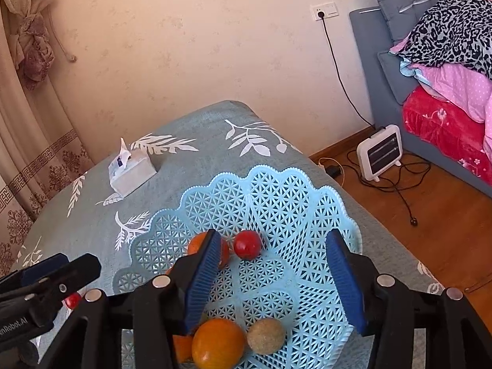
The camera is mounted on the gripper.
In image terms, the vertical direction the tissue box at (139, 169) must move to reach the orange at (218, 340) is down.
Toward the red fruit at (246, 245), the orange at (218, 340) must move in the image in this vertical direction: up.
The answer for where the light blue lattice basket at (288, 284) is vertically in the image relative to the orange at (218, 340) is up.
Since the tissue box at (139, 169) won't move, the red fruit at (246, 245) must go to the left in the image to meet it.
